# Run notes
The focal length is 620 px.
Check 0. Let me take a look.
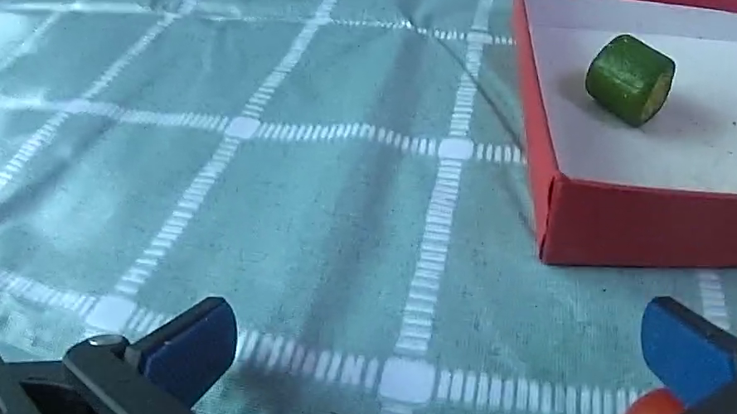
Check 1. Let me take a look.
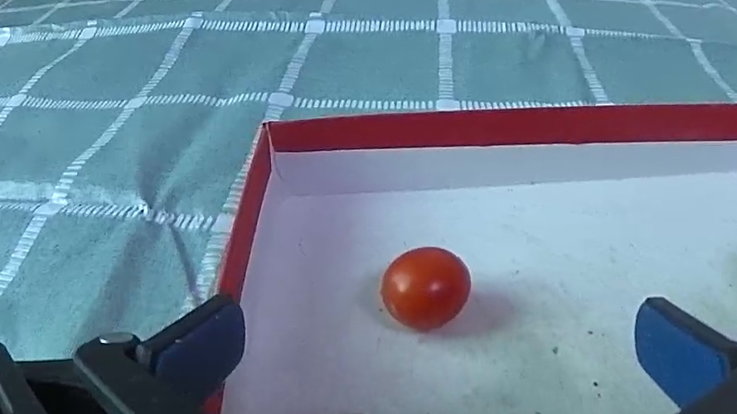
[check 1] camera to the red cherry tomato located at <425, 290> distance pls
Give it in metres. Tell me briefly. The red cherry tomato located at <425, 290> sits 0.184 m from the camera.
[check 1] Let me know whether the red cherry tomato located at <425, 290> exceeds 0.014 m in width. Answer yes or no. yes
